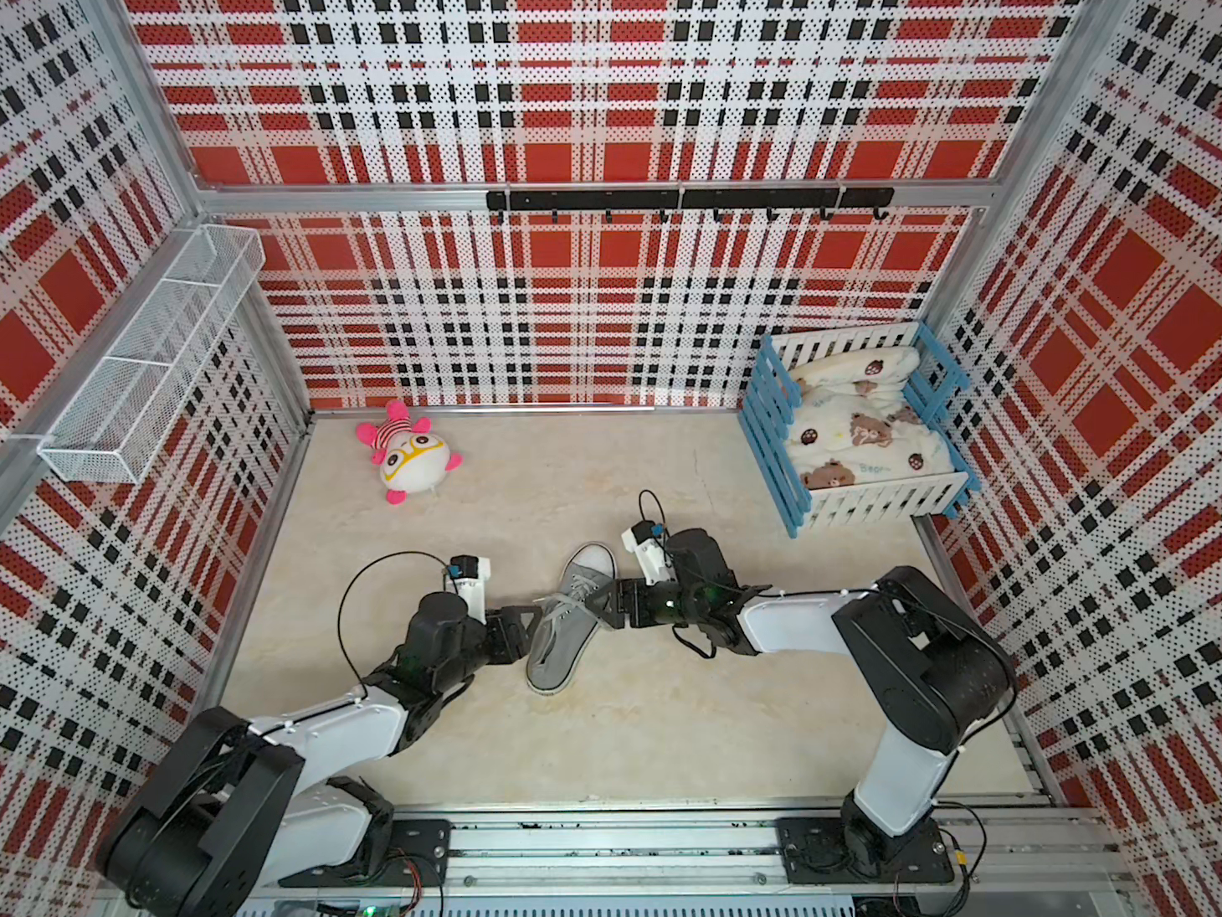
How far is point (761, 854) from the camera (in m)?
0.759
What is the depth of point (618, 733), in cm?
85.5
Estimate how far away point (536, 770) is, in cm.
81.4
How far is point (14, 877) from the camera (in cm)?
62.4
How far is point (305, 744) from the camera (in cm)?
49.2
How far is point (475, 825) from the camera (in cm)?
78.3
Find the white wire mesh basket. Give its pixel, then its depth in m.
(100, 437), 0.691 m
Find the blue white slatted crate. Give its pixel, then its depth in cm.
(831, 509), 102.1 cm
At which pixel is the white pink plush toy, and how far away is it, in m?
(409, 456), 1.061 m
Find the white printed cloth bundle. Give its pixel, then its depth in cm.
(852, 421), 106.3 cm
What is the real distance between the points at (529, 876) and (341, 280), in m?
0.945
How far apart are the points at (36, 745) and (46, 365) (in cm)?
40.9
